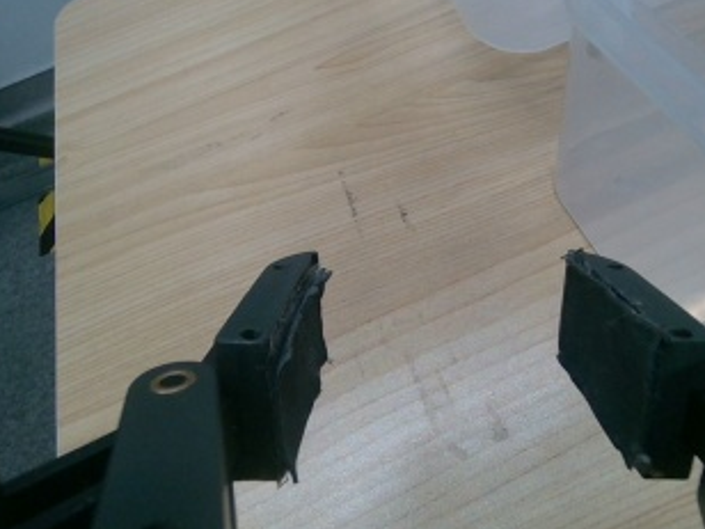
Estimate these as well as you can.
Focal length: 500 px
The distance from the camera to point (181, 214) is 26 centimeters.
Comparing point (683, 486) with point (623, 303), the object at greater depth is point (683, 486).
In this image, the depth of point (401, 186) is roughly 23 centimeters.
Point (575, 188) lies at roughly 19 centimeters from the camera.
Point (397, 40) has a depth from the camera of 28 centimeters.
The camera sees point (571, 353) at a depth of 10 centimeters.
